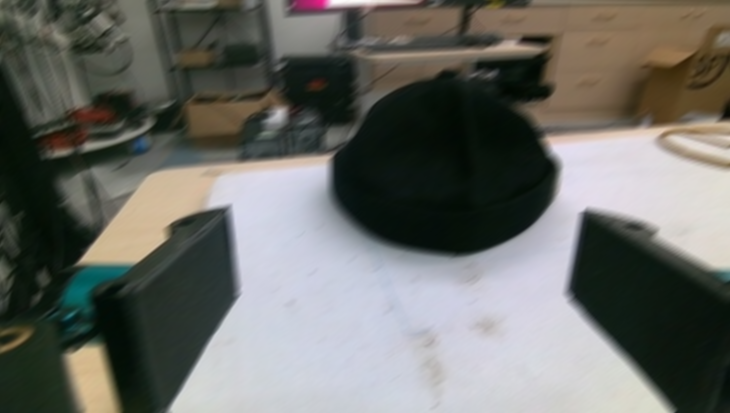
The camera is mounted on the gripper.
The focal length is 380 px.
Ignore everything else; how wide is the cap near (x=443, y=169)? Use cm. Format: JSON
{"estimate_cm": 15.2}

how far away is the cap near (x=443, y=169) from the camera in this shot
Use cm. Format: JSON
{"estimate_cm": 26.7}

